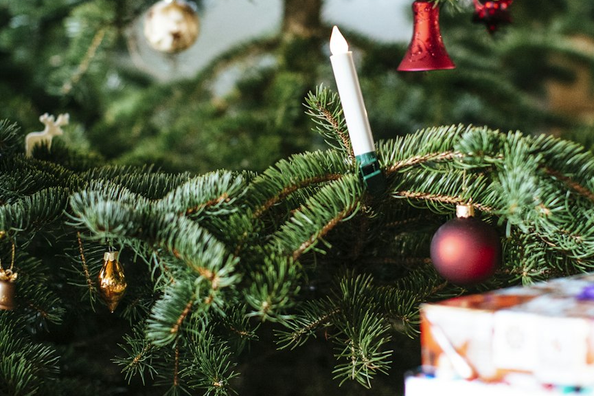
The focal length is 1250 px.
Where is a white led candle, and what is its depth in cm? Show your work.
Position in the image: (354, 109)
Edges: (334, 27), (375, 190)
Size in pixels = √((375 − 334)² + (190 − 27)²) = 168 px
Physical size ≈ 12.9 cm
Depth = focal length × physical size / size in pixels = 1250 × 12.9 / 168 = 96.0 cm
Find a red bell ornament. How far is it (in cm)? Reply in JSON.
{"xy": [425, 38], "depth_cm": 110.2}
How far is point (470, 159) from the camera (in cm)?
97.9
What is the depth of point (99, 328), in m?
1.16
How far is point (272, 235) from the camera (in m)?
0.95
